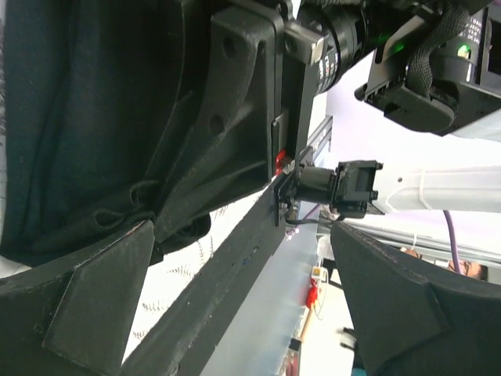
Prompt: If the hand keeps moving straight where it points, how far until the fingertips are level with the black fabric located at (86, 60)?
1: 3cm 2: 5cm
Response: 2

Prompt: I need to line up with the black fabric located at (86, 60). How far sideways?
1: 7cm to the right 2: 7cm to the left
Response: 2

